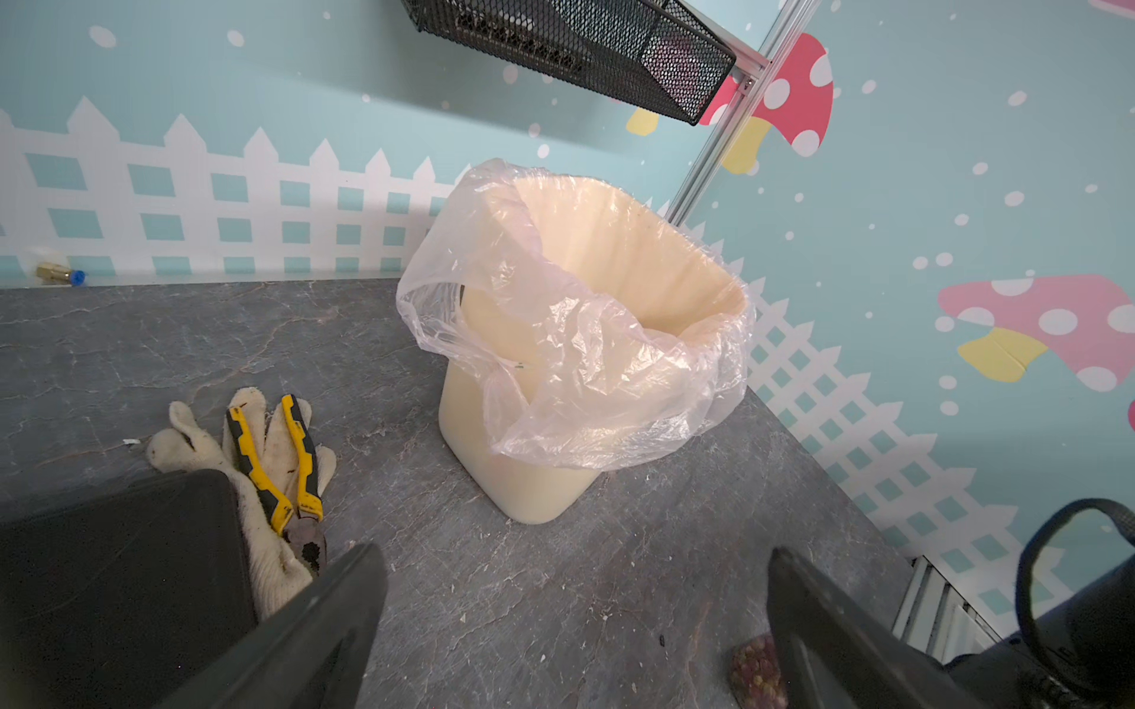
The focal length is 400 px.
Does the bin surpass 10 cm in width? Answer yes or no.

yes

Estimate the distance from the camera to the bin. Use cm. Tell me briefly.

21.2 cm from the camera.

